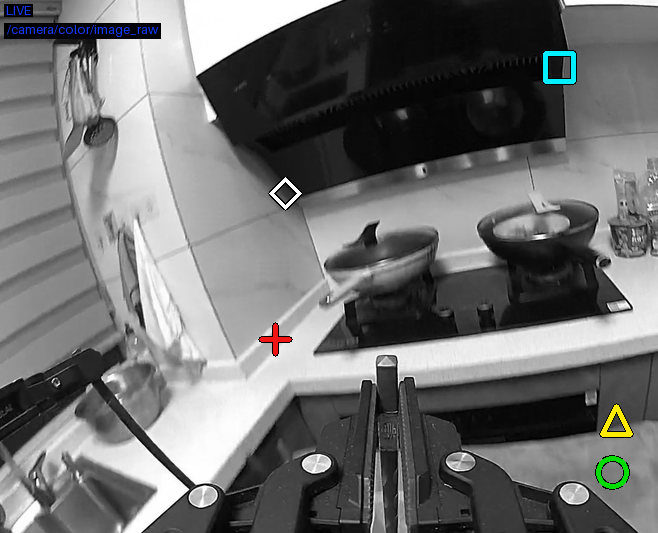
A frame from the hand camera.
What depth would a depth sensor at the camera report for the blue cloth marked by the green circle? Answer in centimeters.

~32.3 centimeters.

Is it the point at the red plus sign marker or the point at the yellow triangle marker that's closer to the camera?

The point at the yellow triangle marker.

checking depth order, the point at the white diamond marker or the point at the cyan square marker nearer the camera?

The point at the cyan square marker.

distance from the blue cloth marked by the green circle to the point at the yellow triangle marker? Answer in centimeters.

~33.6 centimeters.

